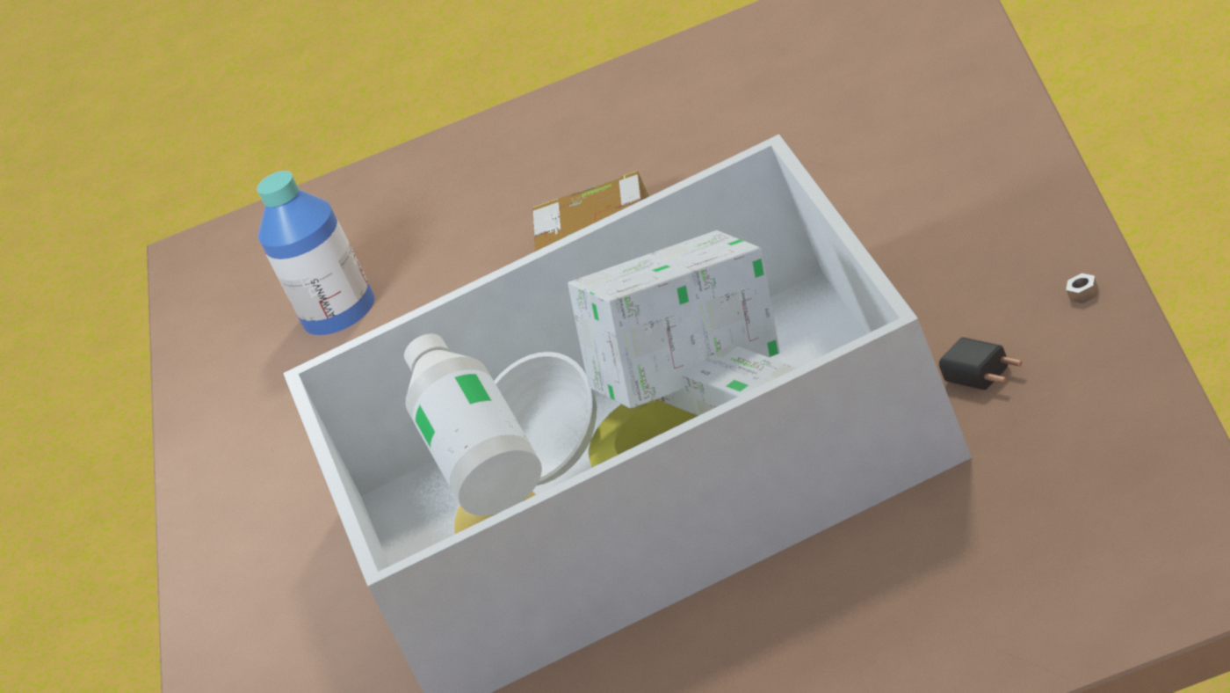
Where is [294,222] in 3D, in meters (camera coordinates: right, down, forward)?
(-0.252, -0.097, 2.734)

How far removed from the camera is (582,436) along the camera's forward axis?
7.928 feet

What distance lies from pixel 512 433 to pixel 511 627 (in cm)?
13.5

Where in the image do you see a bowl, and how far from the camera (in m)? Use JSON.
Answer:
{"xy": [551, 408], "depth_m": 2.477}

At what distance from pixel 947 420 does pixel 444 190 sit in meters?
0.71

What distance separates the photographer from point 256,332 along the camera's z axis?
282.6 cm

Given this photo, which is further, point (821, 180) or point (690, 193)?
point (821, 180)

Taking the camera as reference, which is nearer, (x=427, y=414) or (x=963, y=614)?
(x=963, y=614)

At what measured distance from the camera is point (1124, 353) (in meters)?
2.38

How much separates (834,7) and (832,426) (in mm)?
701

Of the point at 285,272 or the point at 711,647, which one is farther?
the point at 285,272

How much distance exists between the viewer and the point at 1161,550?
2193 millimetres

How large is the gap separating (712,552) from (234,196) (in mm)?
2426

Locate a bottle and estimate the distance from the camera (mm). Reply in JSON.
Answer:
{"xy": [469, 428], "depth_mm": 2348}

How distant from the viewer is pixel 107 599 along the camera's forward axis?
3.97 meters

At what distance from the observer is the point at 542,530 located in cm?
227.8

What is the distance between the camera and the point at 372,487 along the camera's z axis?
2.57m

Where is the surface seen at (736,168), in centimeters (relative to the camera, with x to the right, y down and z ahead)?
(8.9, -12.9, 252.8)

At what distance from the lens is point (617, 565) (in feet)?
7.57
